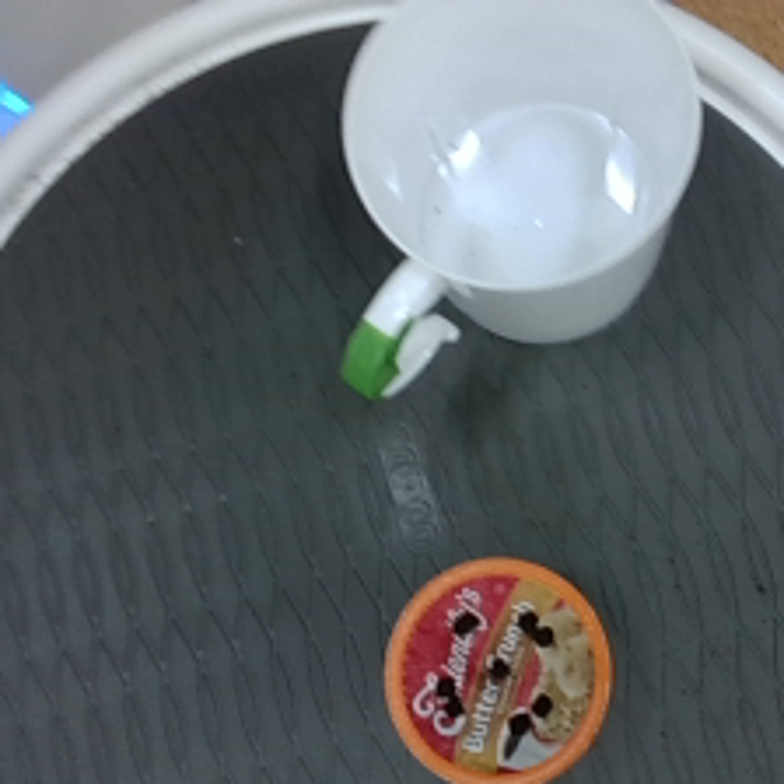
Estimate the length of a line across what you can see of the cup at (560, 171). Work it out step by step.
Actual span: about 7.0 cm
Edges: (348, 171), (691, 171)
Span in the image = 691 - 348 = 343 px
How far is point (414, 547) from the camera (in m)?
0.29
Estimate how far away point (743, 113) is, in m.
0.30
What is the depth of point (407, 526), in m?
0.29
